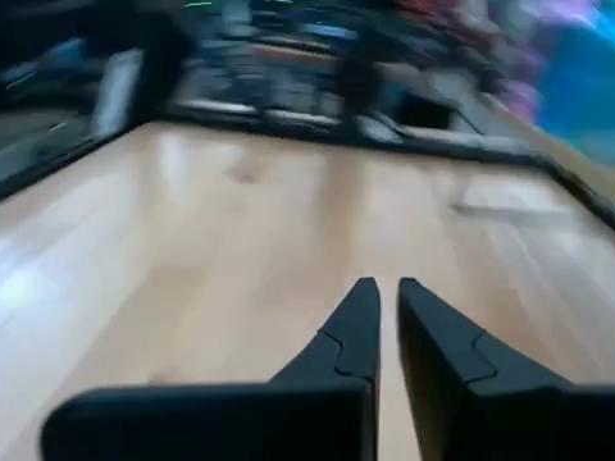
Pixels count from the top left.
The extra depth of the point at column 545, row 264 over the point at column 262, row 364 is 15.0 cm.
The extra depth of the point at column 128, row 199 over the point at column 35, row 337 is 18.8 cm.
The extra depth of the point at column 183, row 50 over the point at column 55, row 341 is 44.9 cm.
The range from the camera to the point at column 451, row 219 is 50.3 cm.
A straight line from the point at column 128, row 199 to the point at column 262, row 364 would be 28.4 cm long.
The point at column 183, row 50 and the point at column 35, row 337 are 58.9 cm apart.
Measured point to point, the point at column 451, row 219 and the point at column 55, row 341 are 41.7 cm apart.
